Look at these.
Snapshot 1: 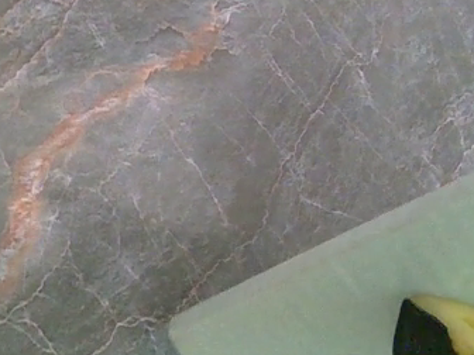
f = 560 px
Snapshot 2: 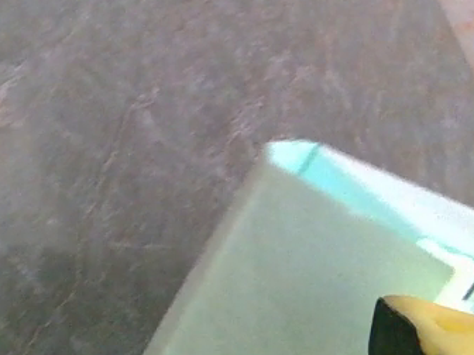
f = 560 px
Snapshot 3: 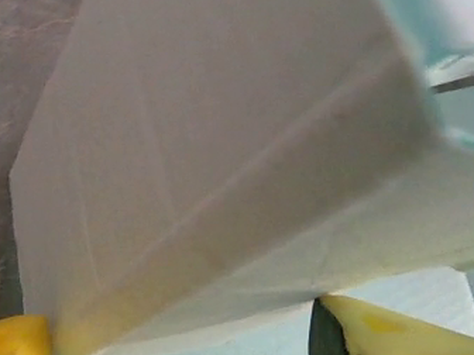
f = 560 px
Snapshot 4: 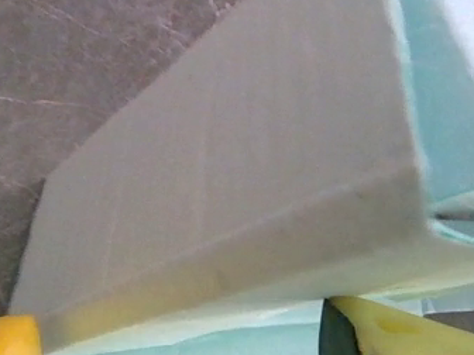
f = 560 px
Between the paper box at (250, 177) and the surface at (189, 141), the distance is 1.6cm.
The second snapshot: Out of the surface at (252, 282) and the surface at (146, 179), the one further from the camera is the surface at (146, 179).
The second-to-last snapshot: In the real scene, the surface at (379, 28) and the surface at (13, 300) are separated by 10.3cm, point to point.
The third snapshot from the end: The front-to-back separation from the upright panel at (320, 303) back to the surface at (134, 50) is 9.7cm.
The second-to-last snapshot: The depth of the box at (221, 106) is 5.2cm.
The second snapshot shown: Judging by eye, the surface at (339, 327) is 11.8cm from the camera.
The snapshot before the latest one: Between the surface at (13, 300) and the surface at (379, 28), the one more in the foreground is the surface at (379, 28).
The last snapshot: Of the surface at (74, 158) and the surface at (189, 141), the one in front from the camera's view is the surface at (189, 141).
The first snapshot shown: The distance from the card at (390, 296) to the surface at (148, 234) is 6.2cm.
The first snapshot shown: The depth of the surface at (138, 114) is 13.9cm.
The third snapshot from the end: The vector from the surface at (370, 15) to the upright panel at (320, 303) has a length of 36.8cm.
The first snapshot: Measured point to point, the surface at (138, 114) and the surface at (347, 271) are 6.6cm apart.
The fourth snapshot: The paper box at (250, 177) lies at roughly 7.1cm from the camera.
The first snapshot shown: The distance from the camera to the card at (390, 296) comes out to 9.9cm.
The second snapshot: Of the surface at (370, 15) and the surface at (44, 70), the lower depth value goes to the surface at (44, 70).
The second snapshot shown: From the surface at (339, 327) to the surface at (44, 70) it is 12.2cm.
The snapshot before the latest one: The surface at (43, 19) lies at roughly 13.1cm from the camera.
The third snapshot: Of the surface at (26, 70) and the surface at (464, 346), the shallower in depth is the surface at (464, 346).
